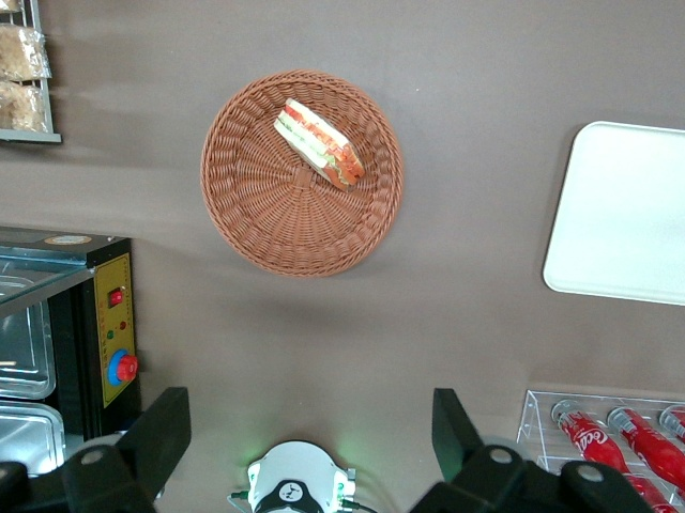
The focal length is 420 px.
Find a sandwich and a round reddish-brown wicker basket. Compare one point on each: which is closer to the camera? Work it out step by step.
Sandwich: pixel (319, 143), depth ≈ 52.2 cm
Round reddish-brown wicker basket: pixel (245, 208), depth ≈ 65.0 cm
Depths: 52.2 < 65.0
Closer to the camera: sandwich
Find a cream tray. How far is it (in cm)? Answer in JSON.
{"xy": [627, 213], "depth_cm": 64.0}
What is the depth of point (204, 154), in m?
0.592
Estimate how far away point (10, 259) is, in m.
0.569
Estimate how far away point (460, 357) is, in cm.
71.4
